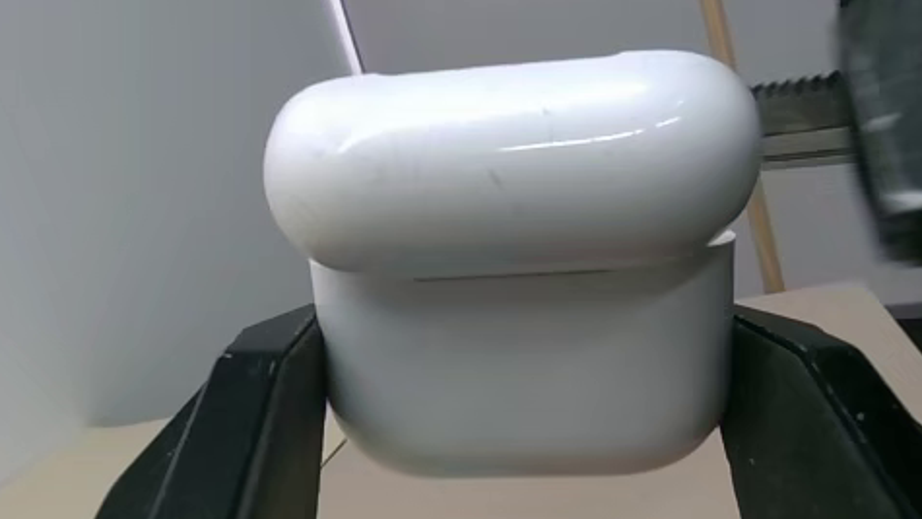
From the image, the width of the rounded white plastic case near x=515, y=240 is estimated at 4.5cm.
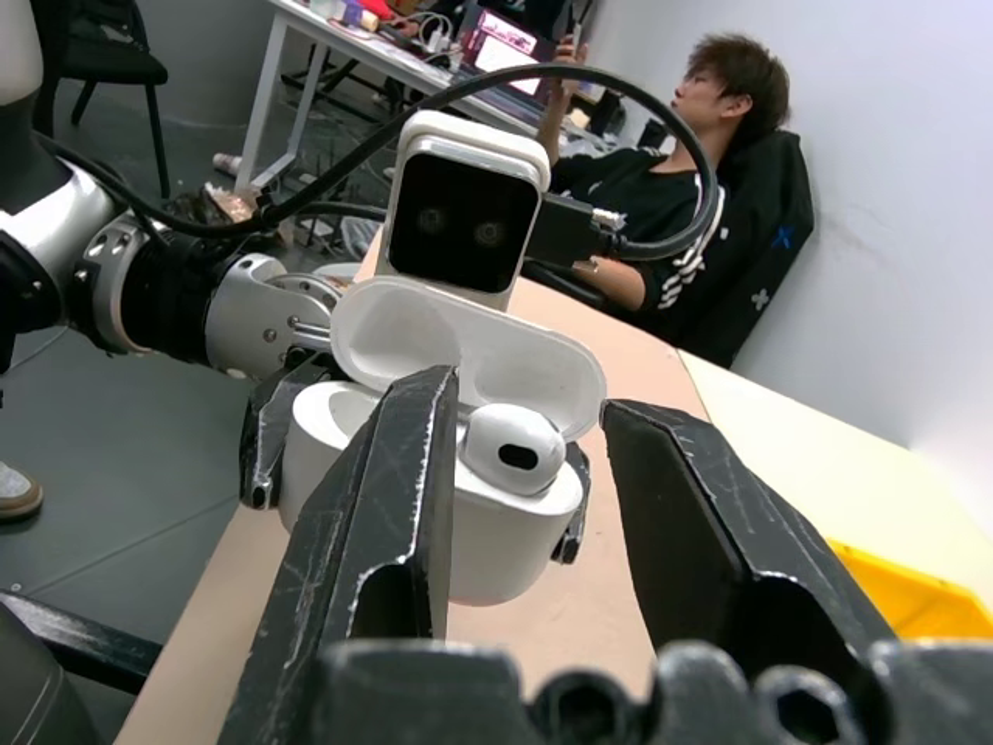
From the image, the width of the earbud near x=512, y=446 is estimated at 1.8cm.
